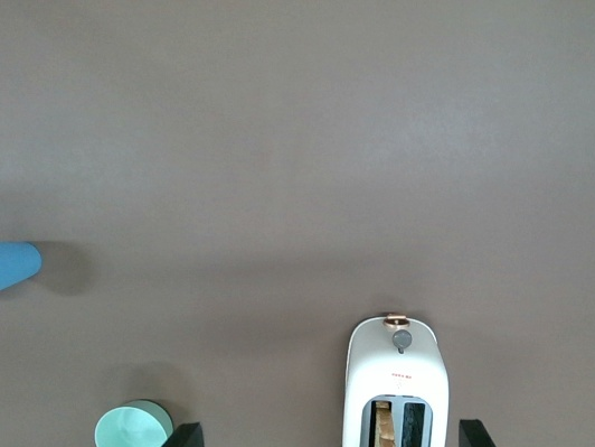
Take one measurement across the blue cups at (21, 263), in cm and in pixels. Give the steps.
True size: about 6.0 cm
Edge pixels: (21, 242), (21, 281)
Apparent size = 281 - 242 = 39 px
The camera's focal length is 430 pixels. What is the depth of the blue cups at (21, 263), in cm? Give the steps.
Distance = focal length * true size / apparent size = 430 * 6.0 / 39 = 66.2 cm
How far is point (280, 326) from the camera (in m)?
0.69
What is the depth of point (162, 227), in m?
0.67
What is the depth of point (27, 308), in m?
0.70
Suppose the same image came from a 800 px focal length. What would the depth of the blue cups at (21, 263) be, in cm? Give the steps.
Distance = focal length * true size / apparent size = 800 * 6.0 / 39 = 123.1 cm
